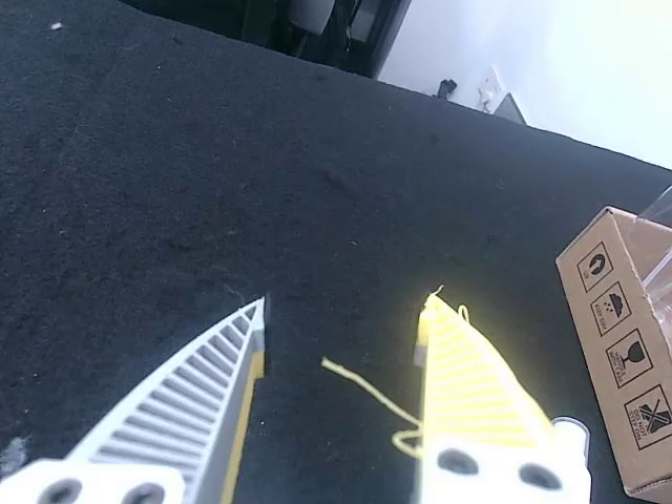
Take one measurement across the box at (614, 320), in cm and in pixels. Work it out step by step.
Actual size ≈ 13.9 cm
Edge pixels: (614, 208), (614, 452)
Size in the image = 452 − 208 = 244 px
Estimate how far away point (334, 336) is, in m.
0.233
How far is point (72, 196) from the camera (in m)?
0.240
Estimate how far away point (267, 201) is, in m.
0.281
